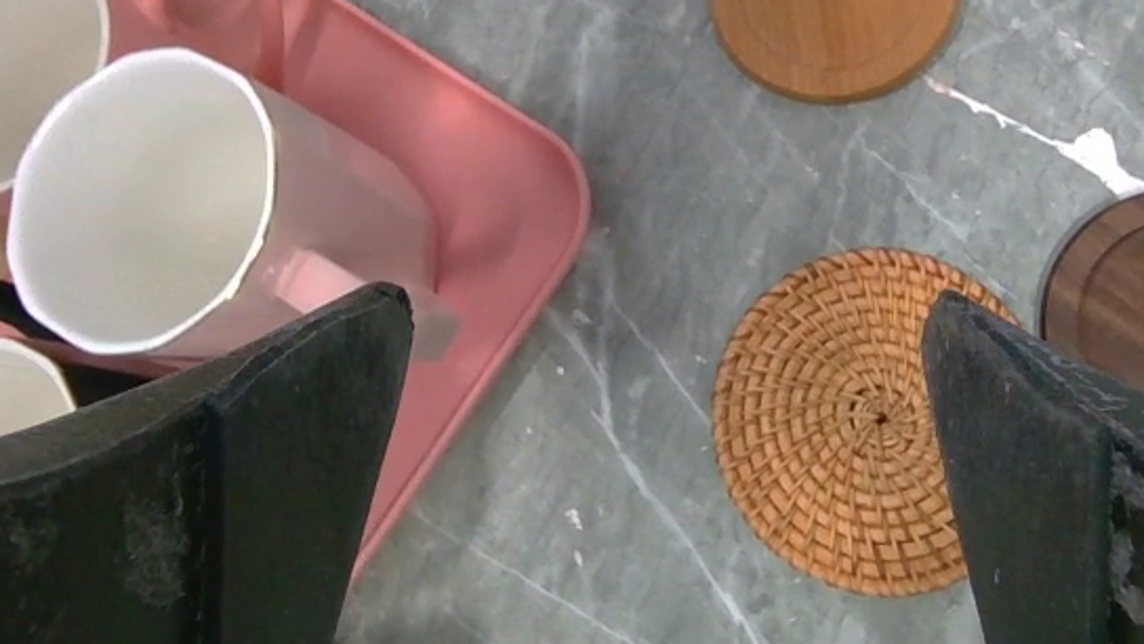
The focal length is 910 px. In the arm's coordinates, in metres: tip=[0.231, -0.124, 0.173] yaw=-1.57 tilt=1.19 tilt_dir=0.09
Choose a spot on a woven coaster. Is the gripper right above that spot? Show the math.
Woven coaster: at (827, 451)
Spot straight below the gripper: (786, 383)
Offset right in the image ≈ 0.013 m
Offset up in the image ≈ -0.021 m
Image right, in the arm's axes = (cos(yaw), sin(yaw)) = (cos(-1.57), sin(-1.57)) = (0.001, -1.000)
Image up, in the arm's axes = (-sin(yaw), cos(yaw)) = (1.000, 0.001)
Move = offset right * image right + offset up * image up = 0.013 * (0.001, -1.000) + (-0.021) * (1.000, 0.001) = (-0.021, -0.013) m
Goal = tip + move = (0.231, -0.124) + (-0.021, -0.013) = (0.210, -0.137) m
Distance to move = sqrt((-0.021)^2 + (-0.013)^2) = 0.025 m
Lined up (within 0.02 m)? 0.025 >= 0.02, so no
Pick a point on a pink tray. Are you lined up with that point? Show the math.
Pink tray: at (505, 196)
Spot straight below the gripper: (786, 383)
Offset right in the image ≈ -0.103 m
Offset up in the image ≈ 0.069 m
Image right, in the arm's axes = (cos(yaw), sin(yaw)) = (cos(-1.57), sin(-1.57)) = (0.001, -1.000)
Image up, in the arm's axes = (-sin(yaw), cos(yaw)) = (1.000, 0.001)
Move = offset right * image right + offset up * image up = -0.103 * (0.001, -1.000) + 0.069 * (1.000, 0.001) = (0.069, 0.103) m
Goal = tip + move = (0.231, -0.124) + (0.069, 0.103) = (0.300, -0.021) m
Distance to move = sqrt(0.069^2 + 0.103^2) = 0.124 m
Lined up (within 0.02 m)? 0.124 >= 0.02, so no
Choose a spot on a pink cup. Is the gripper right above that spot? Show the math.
Pink cup: at (22, 24)
Spot straight below the gripper: (786, 383)
Offset right in the image ≈ -0.237 m
Offset up in the image ≈ 0.109 m
Image right, in the arm's axes = (cos(yaw), sin(yaw)) = (cos(-1.57), sin(-1.57)) = (0.001, -1.000)
Image up, in the arm's axes = (-sin(yaw), cos(yaw)) = (1.000, 0.001)
Move = offset right * image right + offset up * image up = -0.237 * (0.001, -1.000) + 0.109 * (1.000, 0.001) = (0.109, 0.237) m
Goal = tip + move = (0.231, -0.124) + (0.109, 0.237) = (0.340, 0.113) m
Distance to move = sqrt(0.109^2 + 0.237^2) = 0.261 m
Lined up (within 0.02 m)? 0.261 >= 0.02, so no
